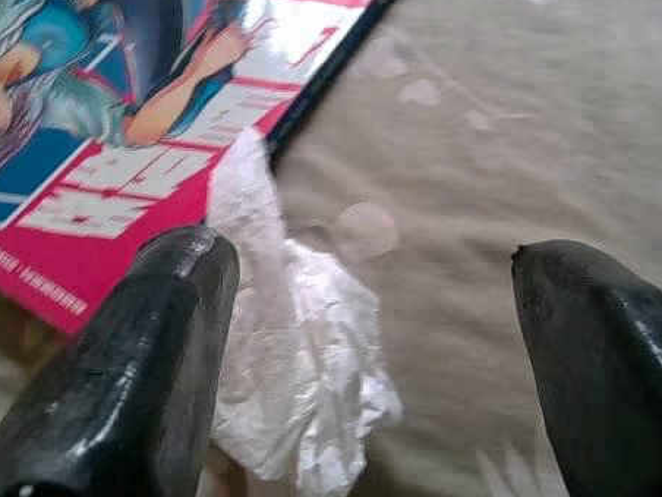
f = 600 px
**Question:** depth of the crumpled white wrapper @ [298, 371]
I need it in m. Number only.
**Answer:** 0.152

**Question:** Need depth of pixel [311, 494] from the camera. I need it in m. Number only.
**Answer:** 0.142

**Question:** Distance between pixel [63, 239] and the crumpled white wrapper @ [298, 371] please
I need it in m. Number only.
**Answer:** 0.092

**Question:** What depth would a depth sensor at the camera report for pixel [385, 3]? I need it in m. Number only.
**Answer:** 0.248

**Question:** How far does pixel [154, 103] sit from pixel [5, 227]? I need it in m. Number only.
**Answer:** 0.065

